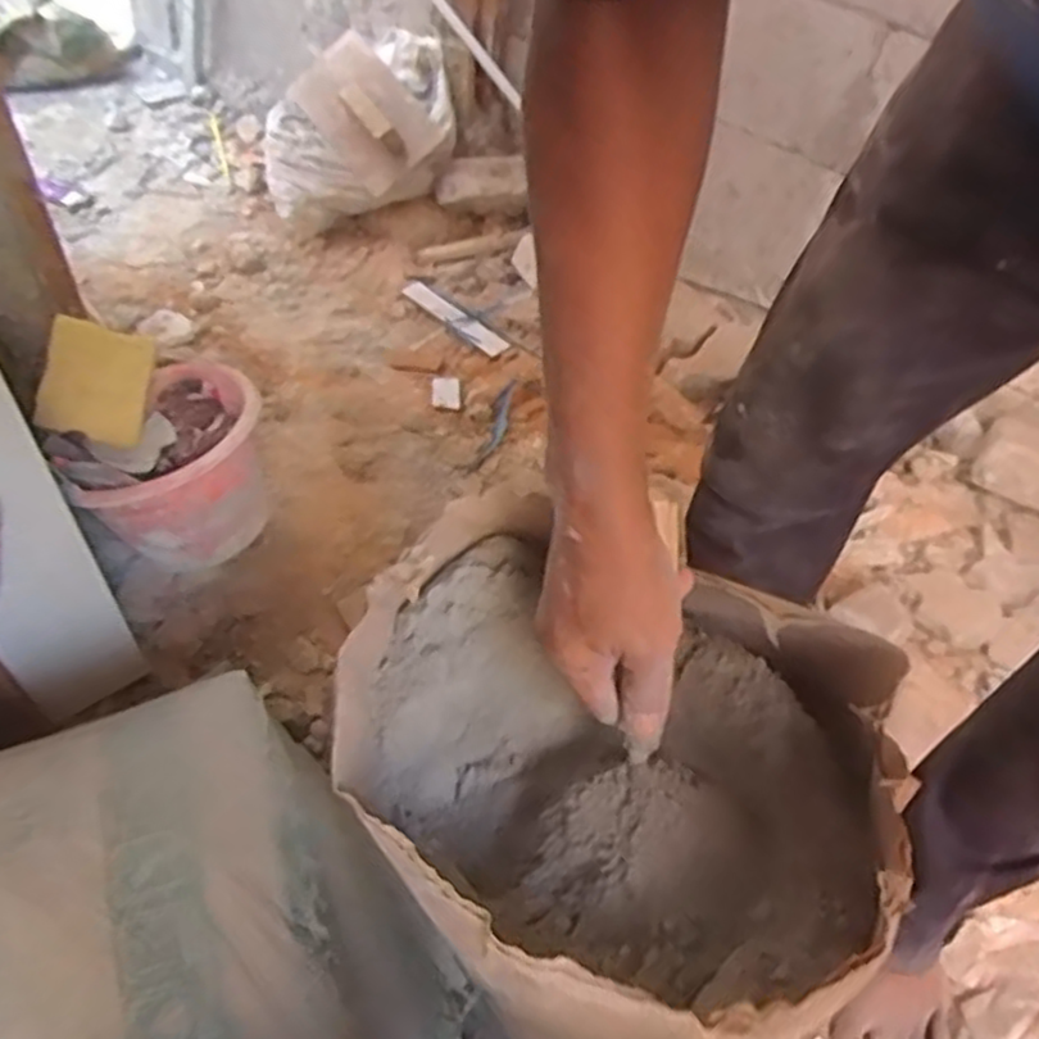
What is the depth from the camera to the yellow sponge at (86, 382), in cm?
100.5
